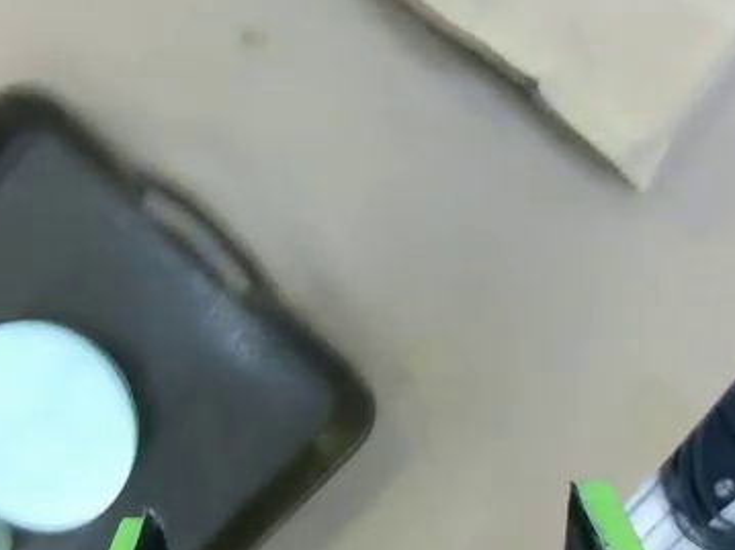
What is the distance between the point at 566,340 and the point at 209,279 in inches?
8.25

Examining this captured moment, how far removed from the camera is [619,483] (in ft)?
1.44

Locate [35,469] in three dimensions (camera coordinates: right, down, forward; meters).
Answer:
(-0.176, 0.105, 0.362)

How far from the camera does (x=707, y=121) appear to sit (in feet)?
1.39

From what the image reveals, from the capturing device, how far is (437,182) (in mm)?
419

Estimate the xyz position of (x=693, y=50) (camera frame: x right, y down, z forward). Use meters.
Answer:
(0.192, -0.130, 0.395)

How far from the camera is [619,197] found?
0.42 metres

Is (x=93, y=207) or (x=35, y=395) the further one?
(x=93, y=207)

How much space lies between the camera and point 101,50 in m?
0.41

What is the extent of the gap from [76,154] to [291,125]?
0.13m

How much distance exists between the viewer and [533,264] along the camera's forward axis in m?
0.42

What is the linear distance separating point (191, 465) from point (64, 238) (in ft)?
0.50

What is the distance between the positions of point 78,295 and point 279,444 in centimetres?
14.6

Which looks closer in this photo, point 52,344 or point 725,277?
point 52,344

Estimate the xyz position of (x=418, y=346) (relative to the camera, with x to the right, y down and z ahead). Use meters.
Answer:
(0.029, 0.041, 0.426)

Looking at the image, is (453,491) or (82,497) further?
(453,491)

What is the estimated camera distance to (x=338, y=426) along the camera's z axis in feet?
1.36

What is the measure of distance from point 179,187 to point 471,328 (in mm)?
186

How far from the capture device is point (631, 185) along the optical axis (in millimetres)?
423

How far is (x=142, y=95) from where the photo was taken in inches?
16.10

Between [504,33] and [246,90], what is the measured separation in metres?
0.15
